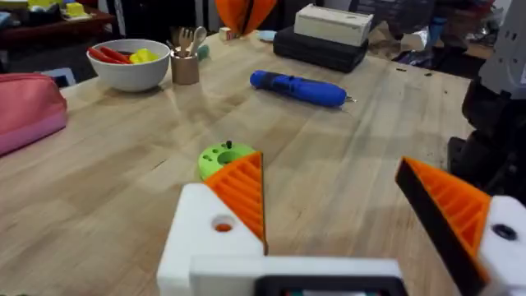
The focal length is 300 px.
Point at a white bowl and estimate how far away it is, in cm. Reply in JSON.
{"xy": [128, 68], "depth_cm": 53.8}
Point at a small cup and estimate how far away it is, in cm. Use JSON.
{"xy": [185, 67], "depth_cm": 62.8}
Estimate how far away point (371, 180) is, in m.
0.441
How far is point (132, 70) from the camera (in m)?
0.541
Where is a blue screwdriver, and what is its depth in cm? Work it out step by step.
Pixel: (297, 88)
Edges: (250, 80), (346, 98)
Size in pixels = √((346 − 250)² + (98 − 80)²) = 98 px
True size ≈ 20.5 cm
Depth = focal length × true size / size in pixels = 300 × 20.5 / 98 = 62.8 cm
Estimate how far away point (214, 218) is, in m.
0.135
